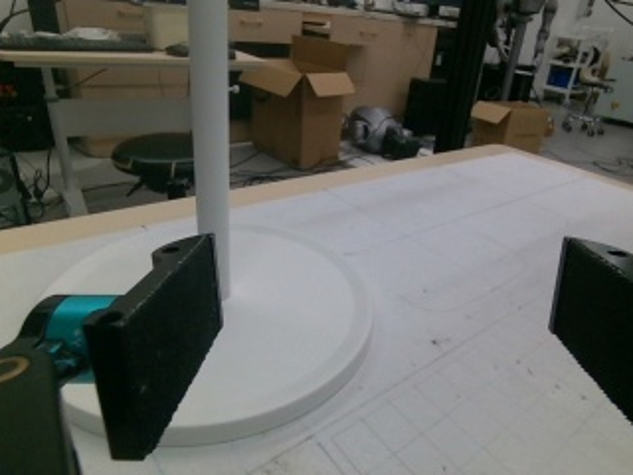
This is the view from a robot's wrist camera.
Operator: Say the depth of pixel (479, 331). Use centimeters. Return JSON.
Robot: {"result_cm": 29.0}
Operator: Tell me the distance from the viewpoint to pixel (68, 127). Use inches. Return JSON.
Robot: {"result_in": 69.9}
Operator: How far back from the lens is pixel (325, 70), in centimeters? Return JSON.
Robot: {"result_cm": 250.0}
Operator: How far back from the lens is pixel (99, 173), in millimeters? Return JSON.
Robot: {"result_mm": 2159}
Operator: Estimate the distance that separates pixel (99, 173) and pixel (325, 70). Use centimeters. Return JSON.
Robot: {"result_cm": 134.1}
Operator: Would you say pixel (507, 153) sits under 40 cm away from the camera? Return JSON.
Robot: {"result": false}
